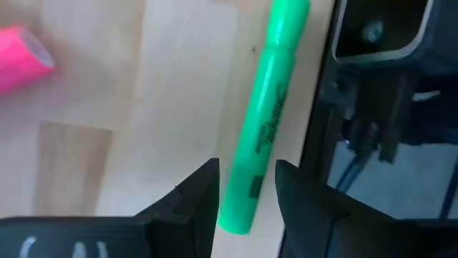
### To center the gripper's aim on the pink highlighter @ (26, 58), which vertical direction in the camera picture?
Up.

### left or right of the jaws: the pink highlighter @ (26, 58)
Left.

### What's the spacing between the jaw tips and the green marker @ (288, 34)?
6.5 centimetres.

### Can you tell how far the pink highlighter @ (26, 58) is from the camera?
8.5 centimetres.

